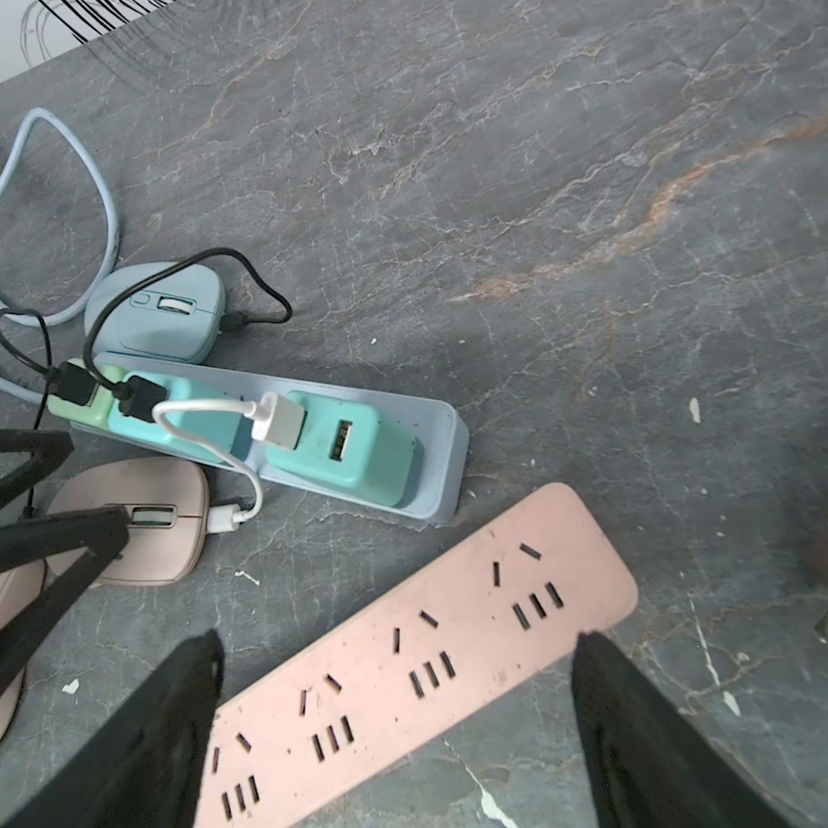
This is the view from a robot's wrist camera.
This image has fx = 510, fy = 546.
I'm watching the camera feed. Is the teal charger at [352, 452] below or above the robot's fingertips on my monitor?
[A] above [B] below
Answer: A
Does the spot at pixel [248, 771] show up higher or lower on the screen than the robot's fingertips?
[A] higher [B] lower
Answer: B
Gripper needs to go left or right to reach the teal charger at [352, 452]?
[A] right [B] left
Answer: B
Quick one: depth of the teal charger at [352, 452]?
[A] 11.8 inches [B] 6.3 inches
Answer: B
